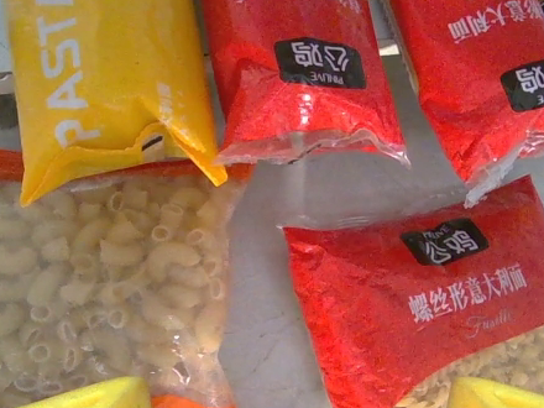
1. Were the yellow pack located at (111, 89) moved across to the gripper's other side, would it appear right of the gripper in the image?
yes
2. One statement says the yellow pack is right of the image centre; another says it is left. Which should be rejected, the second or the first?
the first
